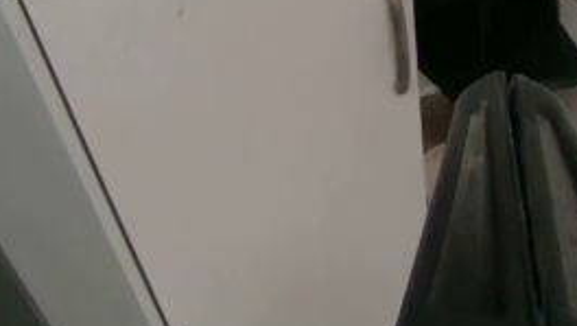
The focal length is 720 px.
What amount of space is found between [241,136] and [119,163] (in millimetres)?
103

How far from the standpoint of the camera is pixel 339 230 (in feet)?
2.537

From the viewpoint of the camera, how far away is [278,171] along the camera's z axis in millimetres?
701

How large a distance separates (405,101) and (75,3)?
0.298 metres

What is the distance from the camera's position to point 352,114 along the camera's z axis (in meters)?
0.681

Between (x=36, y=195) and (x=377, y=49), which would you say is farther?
(x=36, y=195)

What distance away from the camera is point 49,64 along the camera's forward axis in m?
0.583

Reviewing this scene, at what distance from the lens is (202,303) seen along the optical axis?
0.791 metres

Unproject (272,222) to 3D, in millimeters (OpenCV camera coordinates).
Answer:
(-12, 58, 741)

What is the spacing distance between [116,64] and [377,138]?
248mm

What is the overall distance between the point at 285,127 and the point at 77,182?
1.563 ft

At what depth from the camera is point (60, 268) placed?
3.741ft

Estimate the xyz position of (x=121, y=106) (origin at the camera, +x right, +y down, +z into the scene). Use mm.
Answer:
(-130, -47, 621)

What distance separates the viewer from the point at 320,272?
80.5 cm

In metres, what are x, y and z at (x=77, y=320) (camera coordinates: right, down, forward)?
(-0.313, 0.241, 1.216)

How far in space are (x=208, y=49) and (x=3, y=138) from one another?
1.567 ft

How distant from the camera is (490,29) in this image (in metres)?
0.794

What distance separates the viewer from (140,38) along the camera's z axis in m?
0.587

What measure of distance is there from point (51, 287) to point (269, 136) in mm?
615
